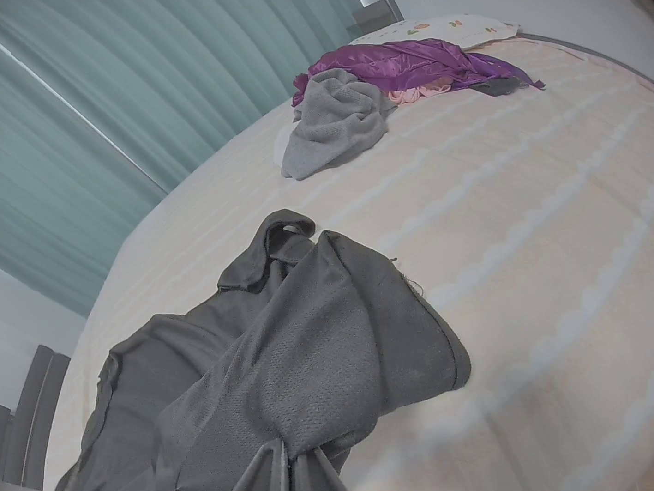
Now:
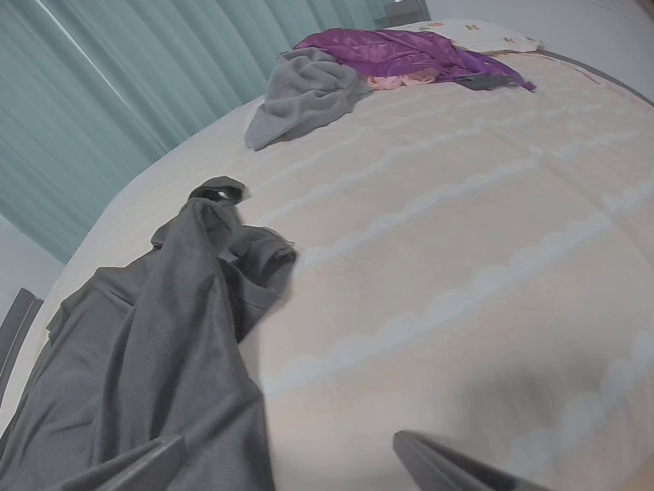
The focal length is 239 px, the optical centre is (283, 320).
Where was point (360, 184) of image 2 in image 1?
[451, 213]
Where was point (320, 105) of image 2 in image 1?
[364, 127]
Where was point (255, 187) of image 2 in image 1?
[327, 220]
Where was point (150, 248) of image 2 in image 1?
[214, 291]
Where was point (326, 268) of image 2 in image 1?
[463, 305]
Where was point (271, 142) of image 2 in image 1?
[317, 170]
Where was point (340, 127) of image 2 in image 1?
[389, 150]
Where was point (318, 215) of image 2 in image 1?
[426, 250]
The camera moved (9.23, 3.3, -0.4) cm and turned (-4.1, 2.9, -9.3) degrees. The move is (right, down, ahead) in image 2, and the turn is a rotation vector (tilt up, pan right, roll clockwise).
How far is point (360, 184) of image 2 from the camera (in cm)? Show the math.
Match in image 1: (451, 213)
Lens distortion: too large to triangulate
Estimated depth ≈ 18.4 cm
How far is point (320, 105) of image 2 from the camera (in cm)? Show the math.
Match in image 1: (364, 127)
Lens distortion: too large to triangulate
Estimated depth ≈ 26.5 cm
